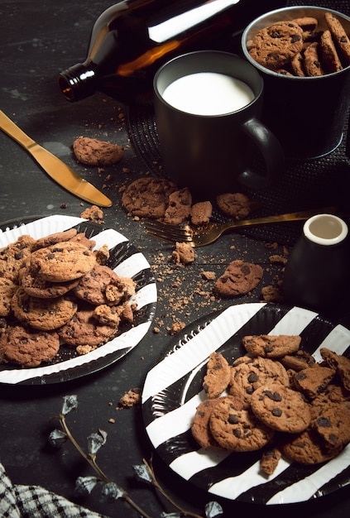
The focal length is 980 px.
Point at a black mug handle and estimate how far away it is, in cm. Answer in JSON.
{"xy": [267, 154], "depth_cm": 77.0}
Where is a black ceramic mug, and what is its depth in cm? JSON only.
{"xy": [210, 127], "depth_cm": 76.9}
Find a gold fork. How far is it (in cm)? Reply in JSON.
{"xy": [218, 228], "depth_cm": 80.6}
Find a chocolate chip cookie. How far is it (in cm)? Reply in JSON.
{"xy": [63, 261], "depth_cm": 72.1}
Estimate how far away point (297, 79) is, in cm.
76.5
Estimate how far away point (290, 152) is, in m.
0.827
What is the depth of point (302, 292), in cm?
73.6
